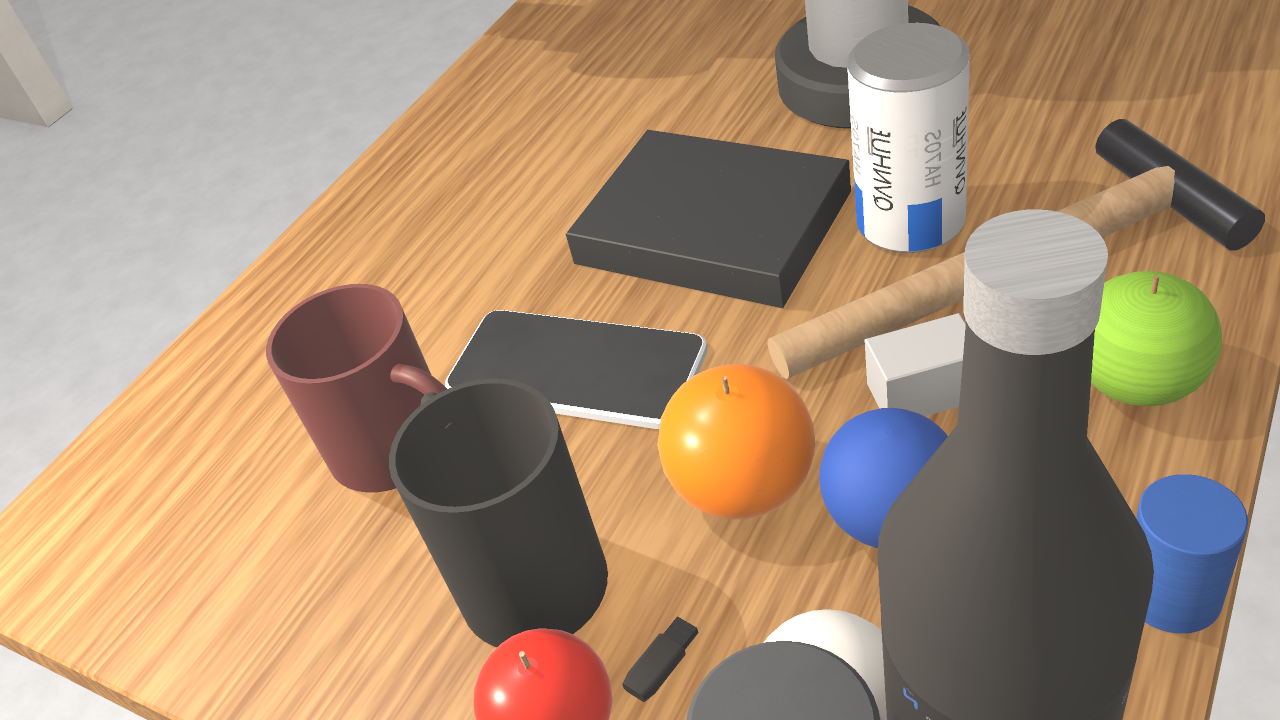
**Give me the range from the camera to the box at column 712, row 216. Answer in cm. Return JSON.**
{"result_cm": 72.7}

**For the log: distance between the block at column 917, row 366 and the mug at column 512, row 535 (cm)? Return JSON.**
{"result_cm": 22.9}

**How far apart, point to point, are the spot at pixel column 274, row 53 and the box at column 712, row 216 (cm)? Return JSON.**
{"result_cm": 249.6}

**Between the spot at pixel column 1255, row 226 and the cylinder at column 1190, row 549, what's the distance (cm)? Return JSON.**
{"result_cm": 27.1}

**Which is at a greater distance from the camera, the cylinder at column 1190, row 549 or the block at column 917, row 366? Return JSON.**
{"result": "block"}

**Pick the farther one: the mug at column 512, row 535 or the spot at pixel column 210, row 76. Return JSON.**
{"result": "spot at pixel column 210, row 76"}

**Okay, the spot at pixel column 509, row 526 versus the spot at pixel column 274, row 53: which one's closer to the camera? Return JSON.**
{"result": "spot at pixel column 509, row 526"}

